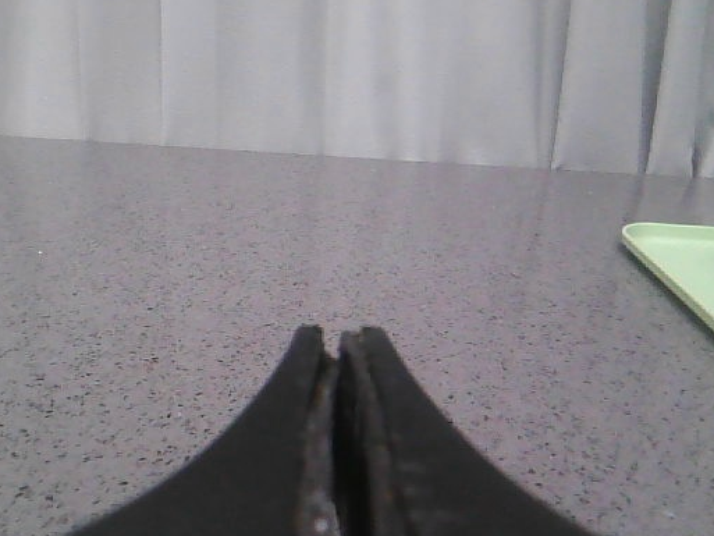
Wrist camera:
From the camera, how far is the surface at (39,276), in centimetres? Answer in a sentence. The range from the camera to the surface at (39,276) is 41.2 cm.
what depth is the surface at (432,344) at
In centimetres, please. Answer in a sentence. Looking through the camera, the surface at (432,344) is about 36.0 cm away.
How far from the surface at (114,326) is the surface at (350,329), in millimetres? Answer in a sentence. The direct distance between the surface at (350,329) and the surface at (114,326) works out to 123 mm.
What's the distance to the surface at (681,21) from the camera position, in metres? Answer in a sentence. The estimated depth of the surface at (681,21) from the camera is 0.706 m.
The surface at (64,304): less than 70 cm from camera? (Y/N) Y.
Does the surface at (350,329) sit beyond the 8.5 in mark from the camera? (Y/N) Y.
